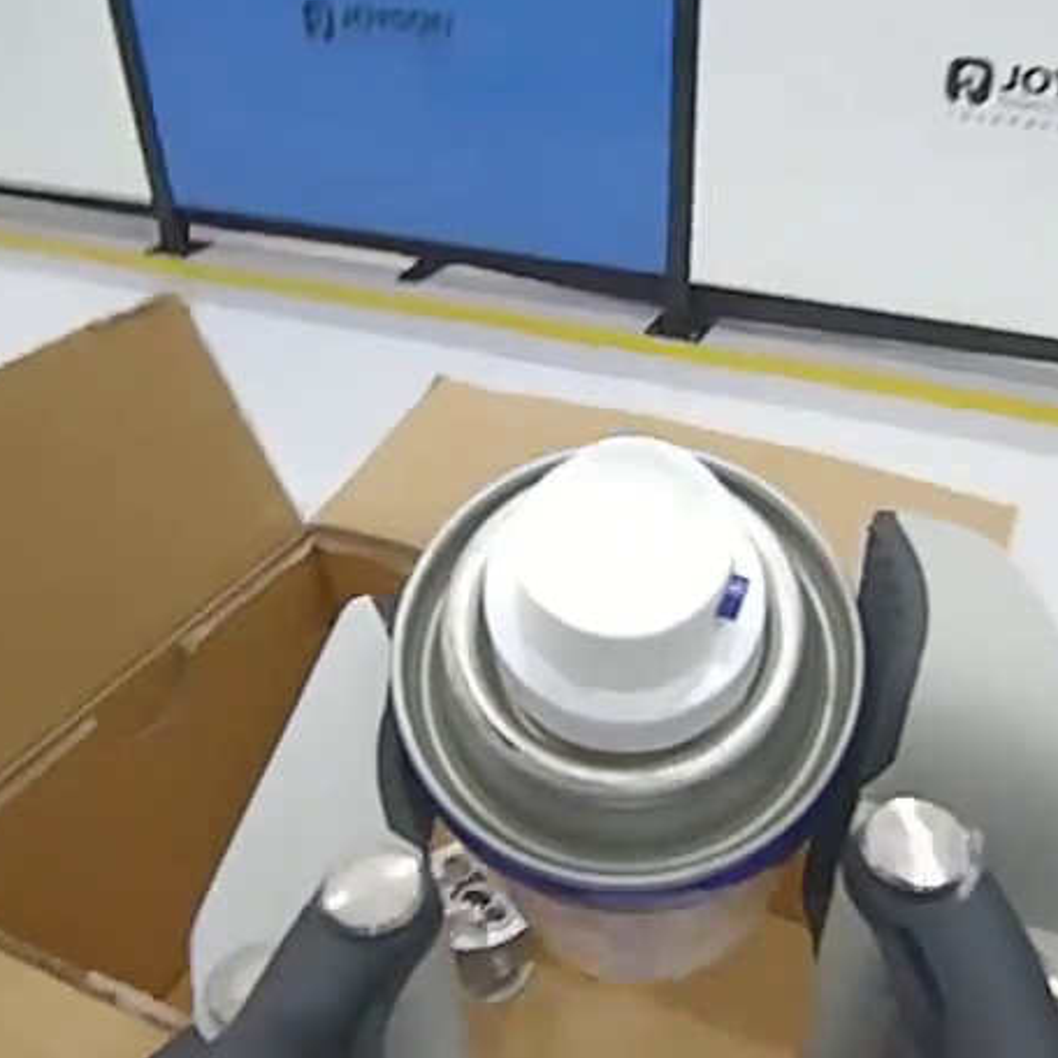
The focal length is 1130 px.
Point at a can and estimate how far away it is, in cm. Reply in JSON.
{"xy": [632, 646], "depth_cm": 8.6}
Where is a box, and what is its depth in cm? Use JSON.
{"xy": [33, 629], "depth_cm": 40.9}
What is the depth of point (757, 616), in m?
0.093
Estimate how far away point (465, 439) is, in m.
0.547
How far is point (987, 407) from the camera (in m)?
2.345
